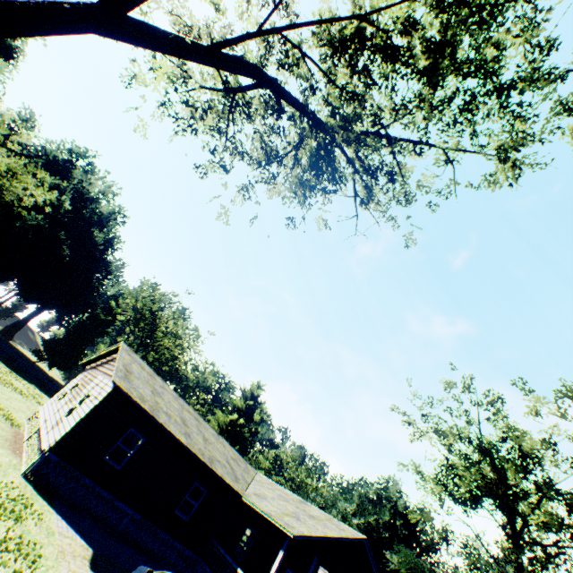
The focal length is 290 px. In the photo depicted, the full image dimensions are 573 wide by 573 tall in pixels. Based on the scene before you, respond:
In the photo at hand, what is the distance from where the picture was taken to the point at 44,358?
6631 cm

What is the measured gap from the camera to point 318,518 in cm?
1686

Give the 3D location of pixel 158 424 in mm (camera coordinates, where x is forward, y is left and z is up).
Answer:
(15164, 6800, -7321)

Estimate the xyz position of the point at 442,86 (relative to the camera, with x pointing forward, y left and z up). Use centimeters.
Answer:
(890, -485, 622)

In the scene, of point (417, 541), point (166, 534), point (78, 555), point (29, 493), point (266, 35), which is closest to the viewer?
point (266, 35)

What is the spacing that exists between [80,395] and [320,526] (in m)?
15.3

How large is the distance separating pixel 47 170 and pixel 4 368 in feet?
154

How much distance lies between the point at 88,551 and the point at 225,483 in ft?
26.3

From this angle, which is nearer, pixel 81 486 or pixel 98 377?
pixel 81 486

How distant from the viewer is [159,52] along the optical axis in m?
6.61

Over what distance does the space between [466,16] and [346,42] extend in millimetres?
3988

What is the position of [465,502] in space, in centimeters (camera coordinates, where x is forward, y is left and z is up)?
(2444, -1524, -1844)

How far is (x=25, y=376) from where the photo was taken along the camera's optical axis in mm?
37688

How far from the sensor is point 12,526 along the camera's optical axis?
822 centimetres

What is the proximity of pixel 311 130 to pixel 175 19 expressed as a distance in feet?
21.8

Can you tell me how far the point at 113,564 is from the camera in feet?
35.6

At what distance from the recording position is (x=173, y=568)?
15375 mm

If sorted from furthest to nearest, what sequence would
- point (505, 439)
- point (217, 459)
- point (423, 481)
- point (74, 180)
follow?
point (74, 180)
point (423, 481)
point (505, 439)
point (217, 459)

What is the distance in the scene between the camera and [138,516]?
45.8 feet

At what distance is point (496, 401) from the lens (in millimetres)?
22953

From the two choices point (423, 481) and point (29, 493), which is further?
point (423, 481)

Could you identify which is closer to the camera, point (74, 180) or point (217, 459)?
point (217, 459)

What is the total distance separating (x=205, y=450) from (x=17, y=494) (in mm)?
8391
